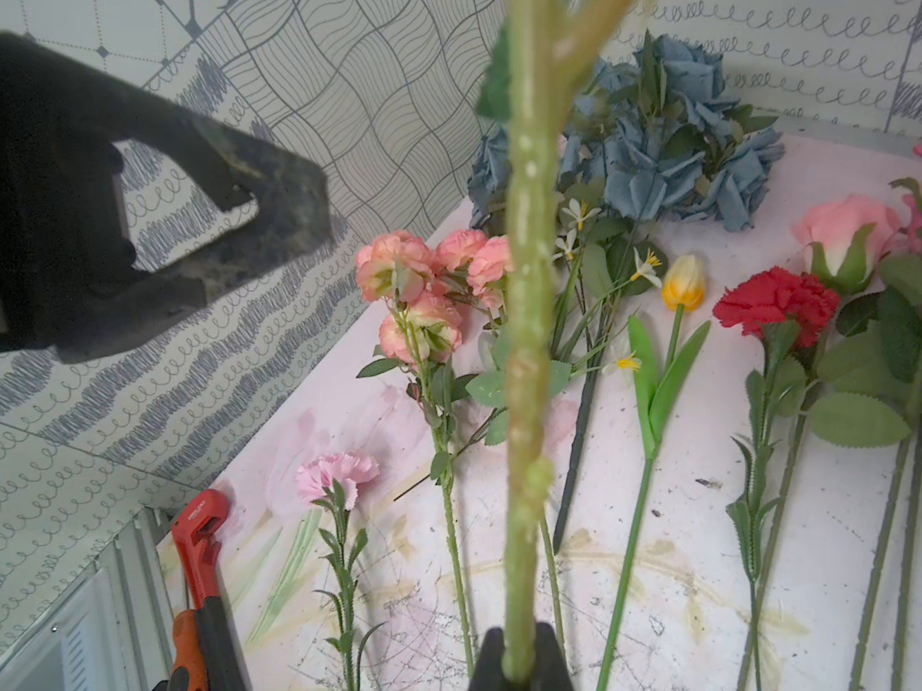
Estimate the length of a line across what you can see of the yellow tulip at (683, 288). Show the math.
Actual size: about 4.0 cm
Endpoints: (683, 255), (683, 307)
Size in the image = 307 - 255 = 52 px
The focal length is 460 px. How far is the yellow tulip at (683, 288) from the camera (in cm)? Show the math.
Distance from the camera = focal length * actual size / size in the image = 460 * 4.0 / 52 = 35.4 cm
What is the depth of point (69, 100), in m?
0.100
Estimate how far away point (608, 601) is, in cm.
31.0
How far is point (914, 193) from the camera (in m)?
0.286
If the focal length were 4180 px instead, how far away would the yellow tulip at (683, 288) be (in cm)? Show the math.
Distance from the camera = focal length * actual size / size in the image = 4180 * 4.0 / 52 = 321.5 cm
